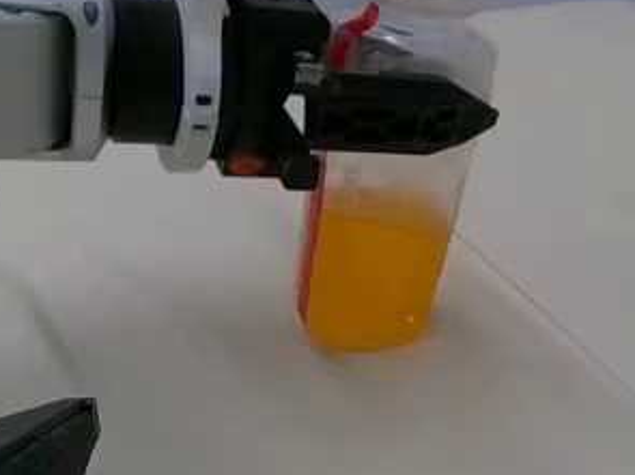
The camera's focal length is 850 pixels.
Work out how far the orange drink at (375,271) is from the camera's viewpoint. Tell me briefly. 0.345 m or so.
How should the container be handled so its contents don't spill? Keep it upright and move it slowly.
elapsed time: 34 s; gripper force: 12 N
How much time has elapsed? The elapsed time is 34 s.
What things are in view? A robot arm with a black gripper, a clear bottle of orange liquid, a pale surface, and a dark fingertip at the lower left.
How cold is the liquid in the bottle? I can't tell the liquid's temperature from a photo.
